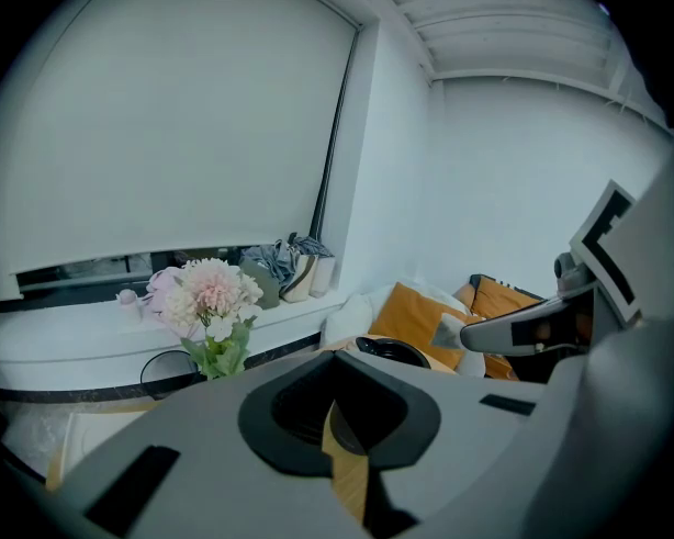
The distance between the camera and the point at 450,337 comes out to 15.0 centimeters.
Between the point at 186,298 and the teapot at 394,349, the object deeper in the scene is the teapot at 394,349.
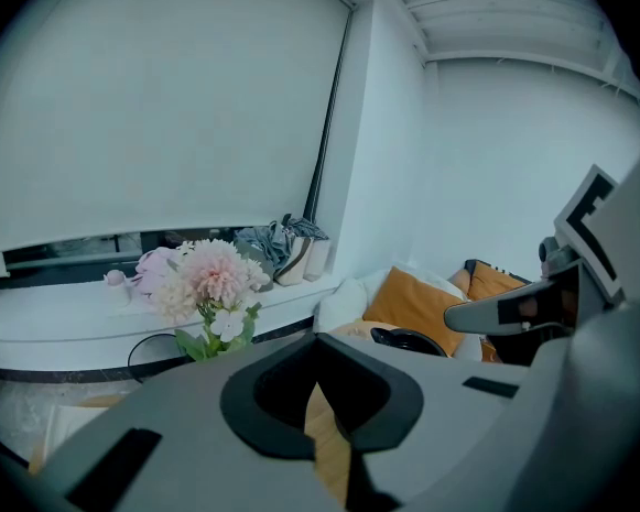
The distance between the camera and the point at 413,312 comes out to 74.3 centimeters.
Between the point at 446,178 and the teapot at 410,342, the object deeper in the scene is the point at 446,178.
